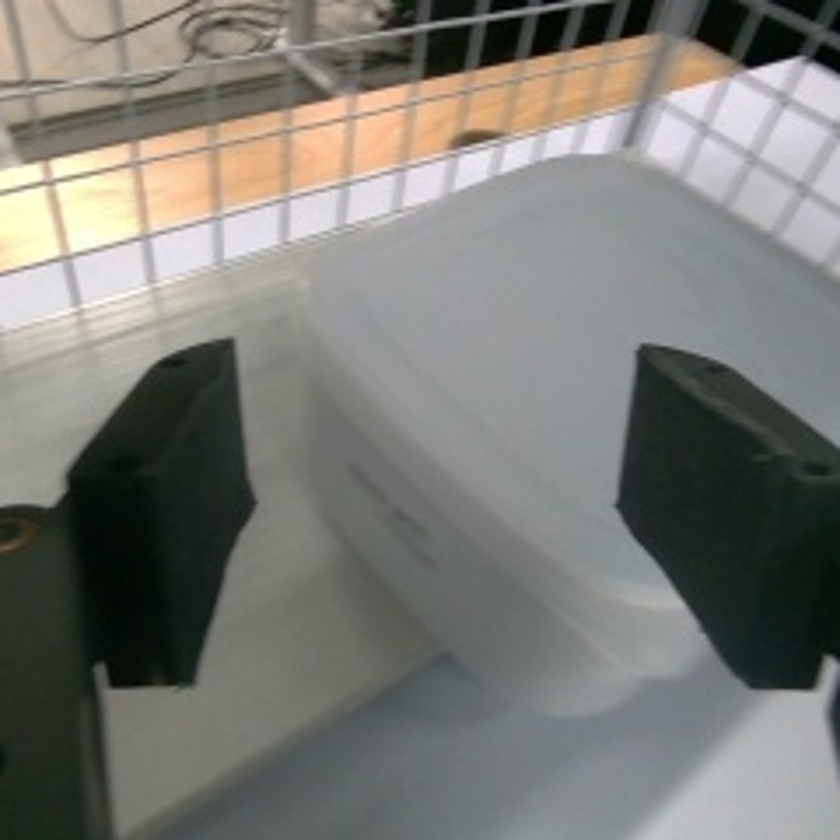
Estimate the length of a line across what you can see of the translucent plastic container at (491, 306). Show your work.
Physical size ≈ 13.4 cm
Edges: (390, 583), (740, 220)
Size in pixels = √((740 - 390)² + (583 - 220)²) = 504 px
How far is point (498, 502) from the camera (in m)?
0.130
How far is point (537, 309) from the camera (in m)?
0.169
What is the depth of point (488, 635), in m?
0.158
